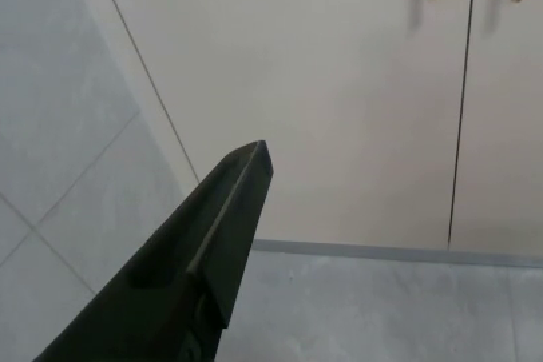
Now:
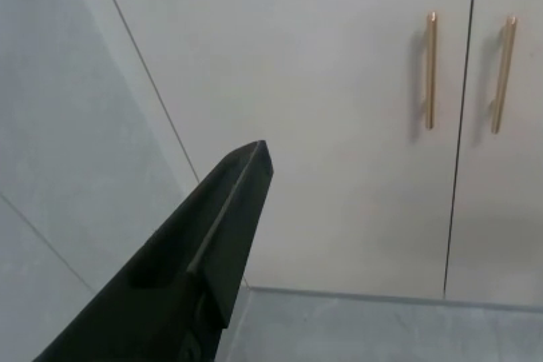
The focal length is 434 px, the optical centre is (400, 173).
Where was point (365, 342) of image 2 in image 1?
[359, 305]
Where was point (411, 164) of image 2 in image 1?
[411, 64]
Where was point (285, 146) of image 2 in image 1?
[258, 41]
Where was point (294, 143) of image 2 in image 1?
[270, 37]
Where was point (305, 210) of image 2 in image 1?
[286, 134]
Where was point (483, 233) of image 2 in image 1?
[496, 161]
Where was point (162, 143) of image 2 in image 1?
[112, 44]
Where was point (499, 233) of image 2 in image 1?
[516, 160]
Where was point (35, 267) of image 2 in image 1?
out of view
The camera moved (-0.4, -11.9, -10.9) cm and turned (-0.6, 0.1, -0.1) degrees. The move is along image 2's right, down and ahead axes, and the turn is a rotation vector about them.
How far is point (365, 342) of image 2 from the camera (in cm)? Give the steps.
Same point in image 1: (359, 305)
Lens distortion: small
Without the rotation = (359, 305) rotated by (0.6, -0.1, 0.1) degrees = (358, 300)
Disparity in y = 300 - 342 = -42 px
Pixels from centre = 300 - 173 = 127 px
Depth = (focal length · move down - pixels from centre · move ahead) / disparity = (434 · (-11.9) - 127 · (-10.9)) / (-42) = (-5164.6 - (-1384.3)) / (-42) = -3780.3 / (-42) = 90.0 cm
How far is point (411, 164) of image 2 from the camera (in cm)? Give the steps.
Same point in image 1: (411, 64)
Lens distortion: small
Without the rotation = (411, 64) rotated by (0.6, -0.1, 0.1) degrees = (410, 59)
Disparity in y = 59 - 164 = -105 px
Pixels from centre = 59 - 173 = -114 px
Depth = (focal length · move down - pixels from centre · move ahead) / disparity = (434 · (-11.9) - (-114) · (-10.9)) / (-105) = (-5164.6 - 1242.6) / (-105) = -6407.2 / (-105) = 61.0 cm
